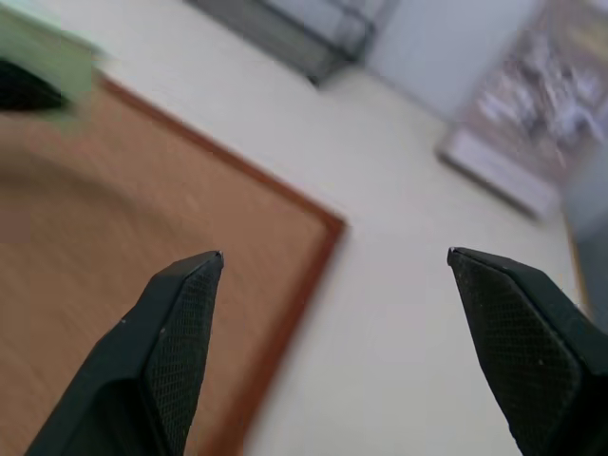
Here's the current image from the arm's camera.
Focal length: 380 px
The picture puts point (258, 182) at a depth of 34.1 cm.
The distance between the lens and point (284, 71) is 54.1 cm.
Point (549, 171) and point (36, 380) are 60.7 cm apart.
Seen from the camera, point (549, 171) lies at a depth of 51.6 cm.
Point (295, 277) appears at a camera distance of 28.1 cm.
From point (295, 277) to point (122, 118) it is 21.3 cm.
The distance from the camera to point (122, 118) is 33.1 cm.
